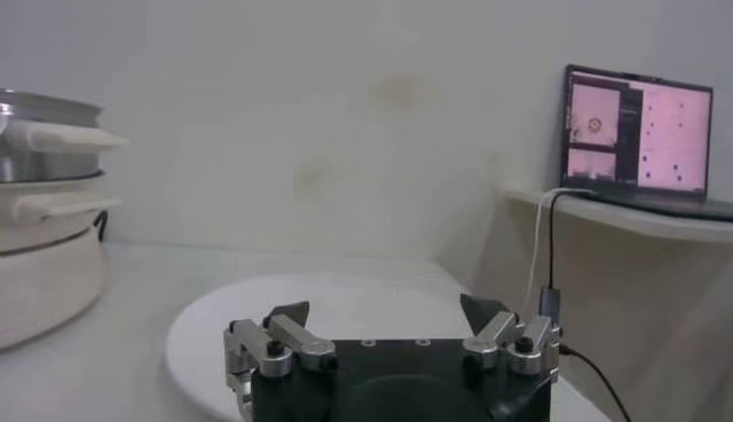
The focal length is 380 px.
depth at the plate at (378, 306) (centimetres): 47.2
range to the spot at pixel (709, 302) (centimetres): 85.6
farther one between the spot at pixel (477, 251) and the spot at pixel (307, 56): spot at pixel (477, 251)
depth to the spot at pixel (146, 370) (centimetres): 32.1
